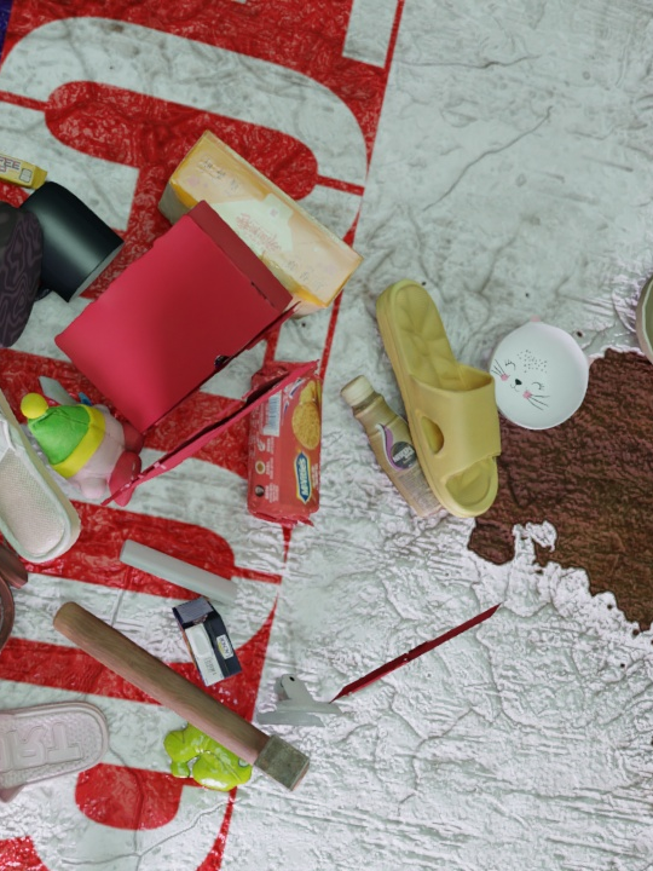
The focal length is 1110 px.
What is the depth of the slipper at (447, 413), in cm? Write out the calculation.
Edges: (409, 279), (480, 515)
Actual size across the line of sight ≈ 26.0 cm
Apparent size = √((480 - 409)² + (515 - 279)²) = 246 px
Depth = focal length · actual size / apparent size = 1110 · 26.0 / 246 = 117.3 cm
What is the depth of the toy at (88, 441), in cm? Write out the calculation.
Edges: (26, 394), (128, 482)
Actual size across the line of sight ≈ 13.4 cm
Apparent size = √((128 - 26)² + (482 - 394)²) = 135 px
Depth = focal length · actual size / apparent size = 1110 · 13.4 / 135 = 110.2 cm
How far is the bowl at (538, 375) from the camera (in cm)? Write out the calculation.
Edges: (538, 321), (538, 431)
Actual size across the line of sight ≈ 12.1 cm
Apparent size = 431 - 321 = 110 px
Depth = focal length · actual size / apparent size = 1110 · 12.1 / 110 = 122.1 cm
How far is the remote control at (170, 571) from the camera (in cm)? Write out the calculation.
Edges: (121, 549), (236, 596)
Actual size across the line of sight ≈ 13.0 cm
Apparent size = √((236 - 121)² + (596 - 549)²) = 124 px
Depth = focal length · actual size / apparent size = 1110 · 13.0 / 124 = 116.4 cm
